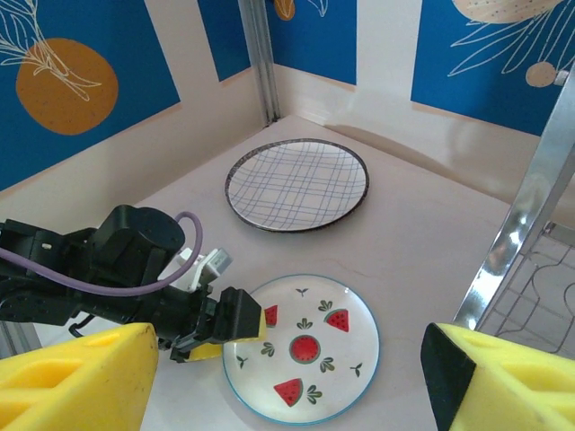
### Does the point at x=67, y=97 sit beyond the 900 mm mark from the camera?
No

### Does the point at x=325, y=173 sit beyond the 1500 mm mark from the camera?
No

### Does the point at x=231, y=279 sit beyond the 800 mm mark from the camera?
No

